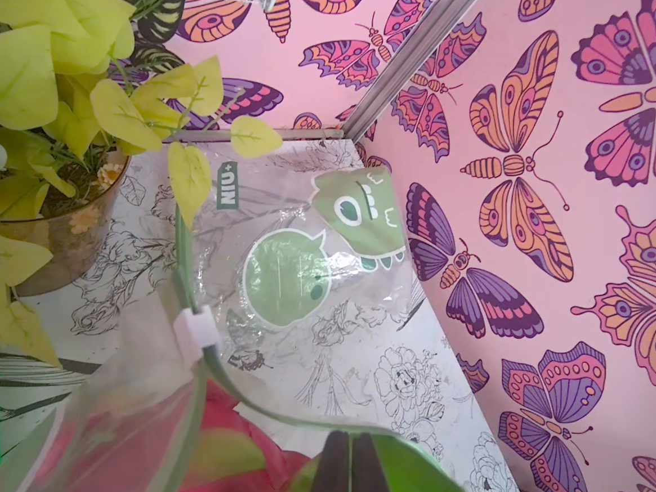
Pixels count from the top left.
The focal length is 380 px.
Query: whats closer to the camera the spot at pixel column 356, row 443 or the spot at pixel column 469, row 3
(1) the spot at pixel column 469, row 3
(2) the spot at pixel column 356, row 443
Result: (2)
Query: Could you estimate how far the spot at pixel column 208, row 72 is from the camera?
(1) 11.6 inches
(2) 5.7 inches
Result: (1)
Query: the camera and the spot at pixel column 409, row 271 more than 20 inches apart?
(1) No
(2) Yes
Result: (2)
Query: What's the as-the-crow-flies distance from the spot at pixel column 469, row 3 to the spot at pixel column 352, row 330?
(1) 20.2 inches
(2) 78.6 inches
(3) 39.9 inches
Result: (1)
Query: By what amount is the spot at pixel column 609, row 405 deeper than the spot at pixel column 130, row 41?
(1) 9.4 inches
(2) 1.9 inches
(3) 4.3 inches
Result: (1)
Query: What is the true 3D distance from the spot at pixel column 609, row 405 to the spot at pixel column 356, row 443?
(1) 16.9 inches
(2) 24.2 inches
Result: (2)
